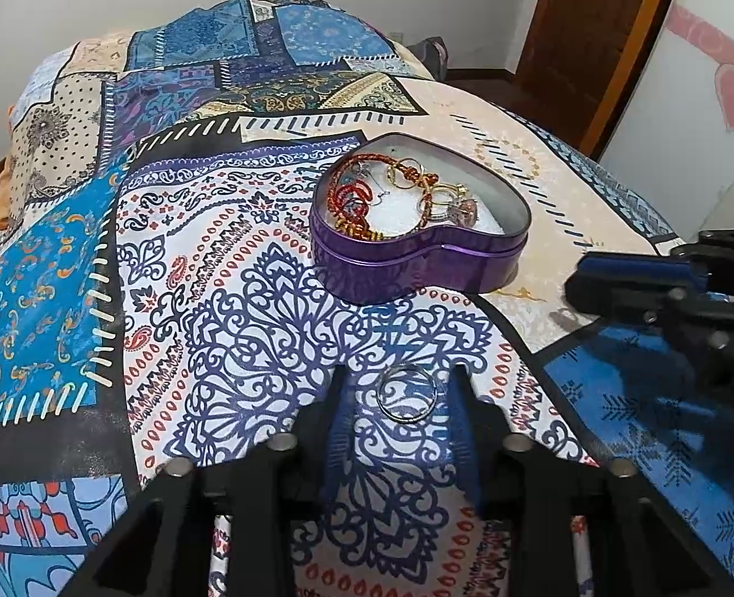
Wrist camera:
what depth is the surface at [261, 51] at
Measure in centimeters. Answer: Estimated at 50.2 centimeters.
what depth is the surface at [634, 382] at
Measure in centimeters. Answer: Estimated at 11.5 centimeters.
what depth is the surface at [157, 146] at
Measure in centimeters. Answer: Estimated at 18.6 centimeters.
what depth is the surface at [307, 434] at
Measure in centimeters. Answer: Estimated at 8.7 centimeters.
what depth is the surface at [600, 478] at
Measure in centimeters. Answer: Estimated at 6.1 centimeters.
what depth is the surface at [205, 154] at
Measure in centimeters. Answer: Estimated at 19.6 centimeters.
